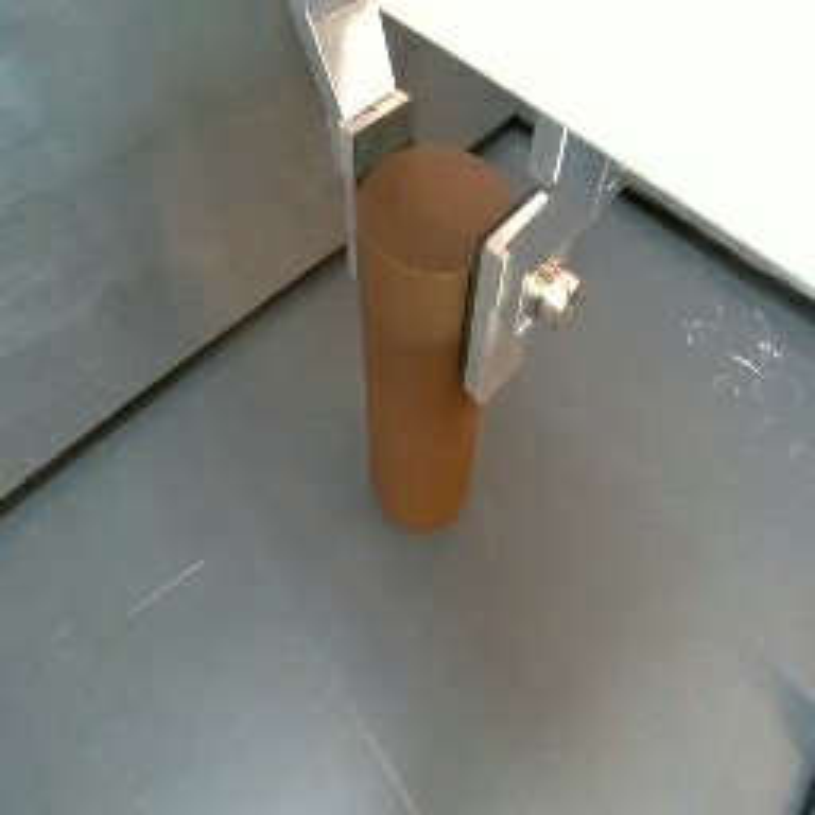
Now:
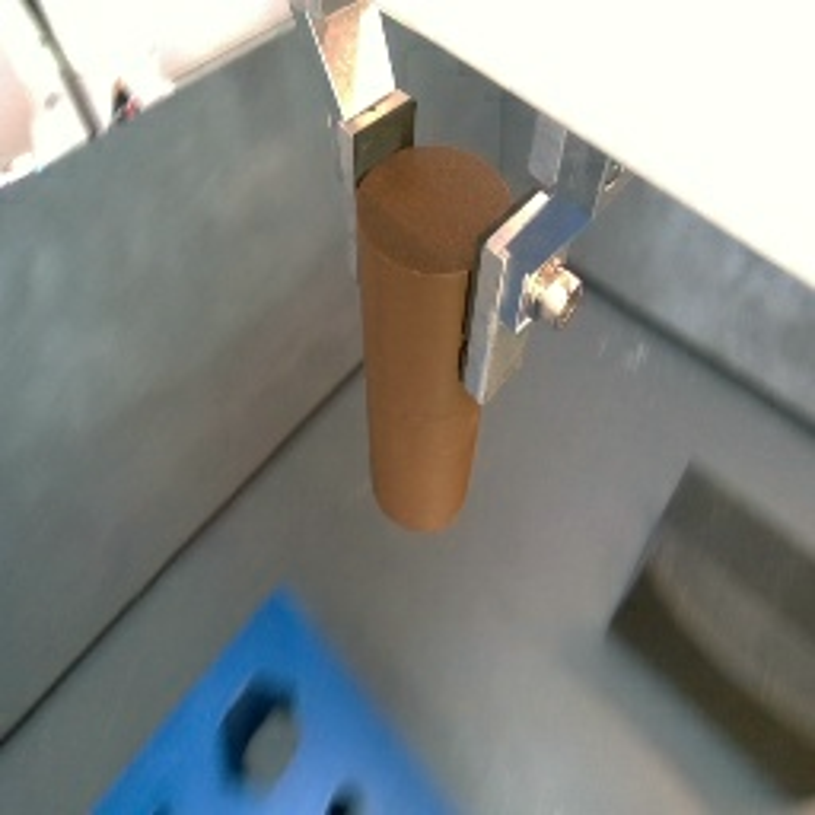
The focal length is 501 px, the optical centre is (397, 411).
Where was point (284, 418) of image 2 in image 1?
[60, 417]
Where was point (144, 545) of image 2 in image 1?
out of view
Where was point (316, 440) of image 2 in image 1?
[125, 464]
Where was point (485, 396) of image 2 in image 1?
moved
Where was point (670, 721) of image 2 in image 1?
out of view
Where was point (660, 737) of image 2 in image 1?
out of view
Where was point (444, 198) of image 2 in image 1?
moved
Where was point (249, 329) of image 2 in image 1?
out of view
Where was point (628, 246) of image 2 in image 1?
hidden
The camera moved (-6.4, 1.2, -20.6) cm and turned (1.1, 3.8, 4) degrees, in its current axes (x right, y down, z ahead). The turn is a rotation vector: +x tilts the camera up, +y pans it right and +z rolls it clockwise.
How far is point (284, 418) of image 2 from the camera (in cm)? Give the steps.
Same point in image 1: (60, 417)
Lens distortion: small
Without the rotation = (60, 417) rotated by (-1.1, -3.8, -4) degrees = (11, 453)
Shift in x = 11 - 284 = -273 px
Pixels from centre = 11 - 397 = -386 px
Depth = (focal length * move right - pixels from centre * move ahead) / shift = (501 * (-6.4) - (-386) * (-20.6)) / (-273) = (-3206.4 - 7951.6) / (-273) = -11158 / (-273) = 40.9 cm
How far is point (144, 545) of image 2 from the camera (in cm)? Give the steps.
Same point in image 1: out of view, so can't triangulate
Estimated depth: about 34.7 cm
